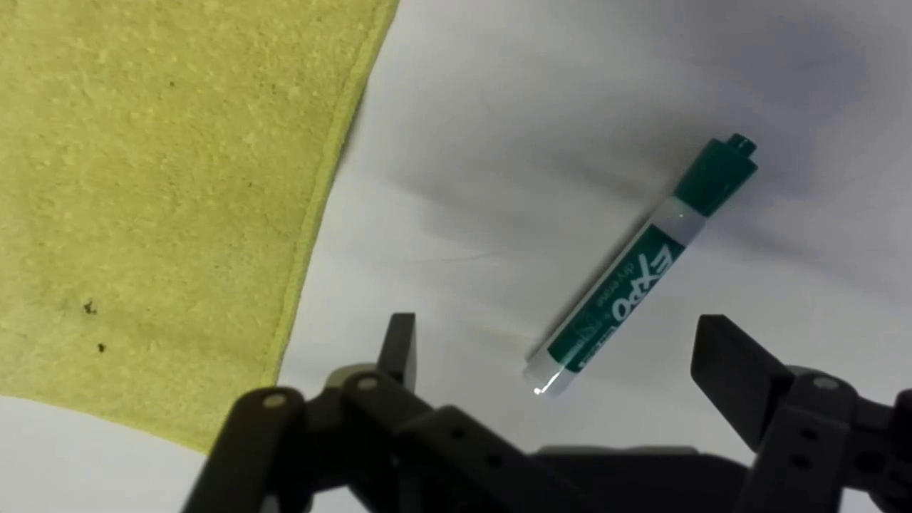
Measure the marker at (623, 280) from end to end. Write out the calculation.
Actual size ≈ 12.6 cm
Edges: (533, 385), (747, 138)
Size in pixels = sqrt((747 - 533)^2 + (385 - 138)^2) = 327 px
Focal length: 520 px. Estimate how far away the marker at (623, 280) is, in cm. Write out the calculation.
Depth = focal length * actual size / size in pixels = 520 * 12.6 / 327 = 20.0 cm
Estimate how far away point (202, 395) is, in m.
0.235
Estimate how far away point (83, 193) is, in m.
0.201
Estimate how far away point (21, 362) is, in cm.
23.3
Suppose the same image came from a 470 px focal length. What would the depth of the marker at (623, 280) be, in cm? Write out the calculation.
Depth = focal length * actual size / size in pixels = 470 * 12.6 / 327 = 18.1 cm
